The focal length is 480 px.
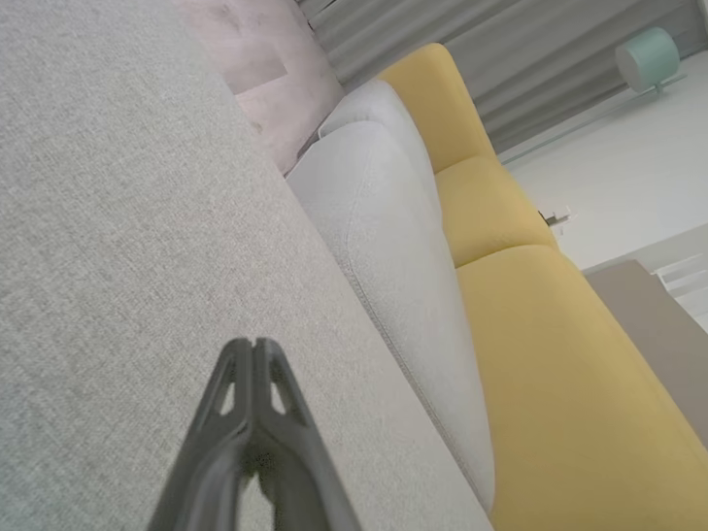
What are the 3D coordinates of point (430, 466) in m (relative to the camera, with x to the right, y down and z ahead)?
(0.062, 0.162, 0.387)

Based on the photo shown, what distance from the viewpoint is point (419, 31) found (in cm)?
343.4

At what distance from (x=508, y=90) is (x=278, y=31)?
1798mm

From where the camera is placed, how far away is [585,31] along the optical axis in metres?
3.42

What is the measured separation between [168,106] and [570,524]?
857mm

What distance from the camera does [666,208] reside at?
6.829 ft

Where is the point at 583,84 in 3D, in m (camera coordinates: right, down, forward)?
(1.458, -1.164, 3.551)

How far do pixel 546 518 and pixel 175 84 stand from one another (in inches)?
33.67

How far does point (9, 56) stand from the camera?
163 millimetres

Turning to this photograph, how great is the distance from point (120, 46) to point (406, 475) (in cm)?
31.7

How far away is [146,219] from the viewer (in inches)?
7.47

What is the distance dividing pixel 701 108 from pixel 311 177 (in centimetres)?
253.7

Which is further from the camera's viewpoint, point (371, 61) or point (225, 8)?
point (371, 61)

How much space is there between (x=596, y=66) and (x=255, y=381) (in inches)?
156.03

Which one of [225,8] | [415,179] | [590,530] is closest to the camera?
[590,530]

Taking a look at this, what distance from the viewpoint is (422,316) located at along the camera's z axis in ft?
2.43

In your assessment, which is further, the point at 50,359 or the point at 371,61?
the point at 371,61

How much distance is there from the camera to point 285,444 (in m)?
0.07

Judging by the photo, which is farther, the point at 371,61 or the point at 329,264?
the point at 371,61

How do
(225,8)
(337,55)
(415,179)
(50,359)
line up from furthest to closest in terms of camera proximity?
(337,55) → (225,8) → (415,179) → (50,359)

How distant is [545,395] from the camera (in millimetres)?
1058

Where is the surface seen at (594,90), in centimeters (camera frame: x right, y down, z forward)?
(153.7, -112.8, 356.7)

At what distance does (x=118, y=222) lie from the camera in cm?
17.5
